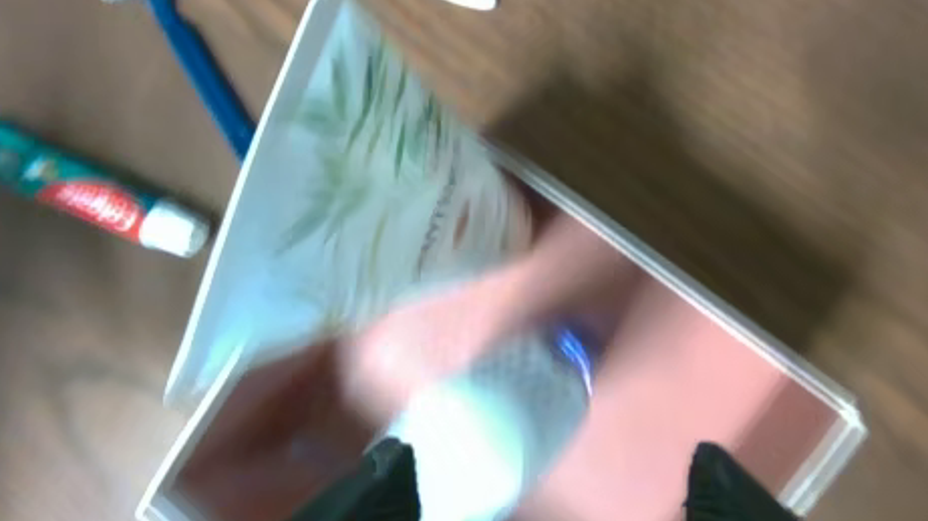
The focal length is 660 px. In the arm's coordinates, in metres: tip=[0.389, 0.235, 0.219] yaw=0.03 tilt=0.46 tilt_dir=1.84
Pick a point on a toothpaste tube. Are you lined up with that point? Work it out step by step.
Toothpaste tube: pixel (19, 163)
Where the gripper would land: (599, 337)
Gap right in the image ≈ -0.307 m
Gap up in the image ≈ 0.086 m
Image right, in the arm's axes = (cos(yaw), sin(yaw)) = (cos(0.03), sin(0.03)) = (1.000, 0.030)
Image up, in the arm's axes = (-sin(yaw), cos(yaw)) = (-0.030, 1.000)
Move = gap right × image right + gap up × image up = -0.307 × (1.000, 0.030) + 0.086 × (-0.030, 1.000) = (-0.310, 0.077) m
Goal = tip + move = (0.389, 0.235) + (-0.310, 0.077) = (0.079, 0.312) m
Distance to move = √((-0.310)² + 0.077²) = 0.319 m
Lined up (within 0.02 m)? 0.319 ≥ 0.02, so no
